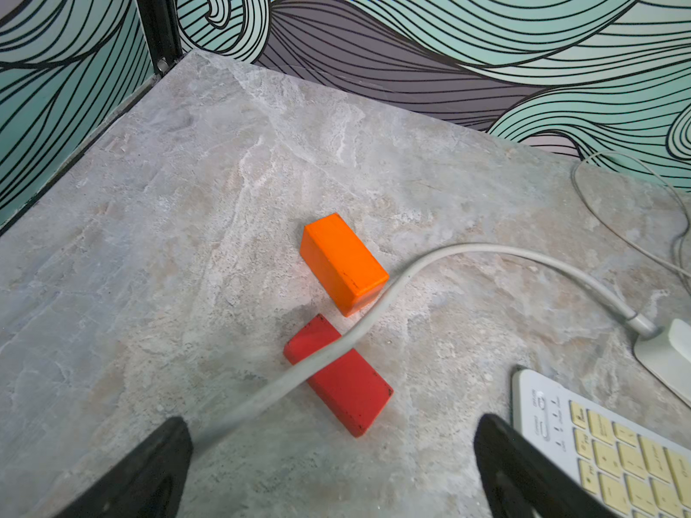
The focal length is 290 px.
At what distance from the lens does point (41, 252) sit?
0.170 meters

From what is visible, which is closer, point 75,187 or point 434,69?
point 75,187

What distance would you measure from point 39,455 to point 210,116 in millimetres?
268

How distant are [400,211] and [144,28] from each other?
353mm

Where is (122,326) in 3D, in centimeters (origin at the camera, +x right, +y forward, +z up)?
(-12.8, 15.9, -3.6)

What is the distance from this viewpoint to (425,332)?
0.205m

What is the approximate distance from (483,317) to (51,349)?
0.887 feet

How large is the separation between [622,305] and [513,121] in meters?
0.283

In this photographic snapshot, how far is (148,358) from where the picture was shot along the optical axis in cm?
15.4

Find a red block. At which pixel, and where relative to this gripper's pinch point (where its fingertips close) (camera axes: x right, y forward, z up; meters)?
(340, 375), offset (0.001, 0.068, -0.009)

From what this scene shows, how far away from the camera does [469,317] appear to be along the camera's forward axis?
0.725 ft

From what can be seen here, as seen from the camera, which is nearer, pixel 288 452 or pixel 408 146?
pixel 288 452

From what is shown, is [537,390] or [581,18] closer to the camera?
[537,390]

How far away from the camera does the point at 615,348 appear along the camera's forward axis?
238mm

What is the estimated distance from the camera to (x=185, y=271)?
0.613 ft

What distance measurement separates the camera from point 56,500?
4.57 inches

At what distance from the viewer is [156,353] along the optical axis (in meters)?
0.156

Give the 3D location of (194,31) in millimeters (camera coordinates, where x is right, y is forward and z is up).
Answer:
(-194, 366, 273)
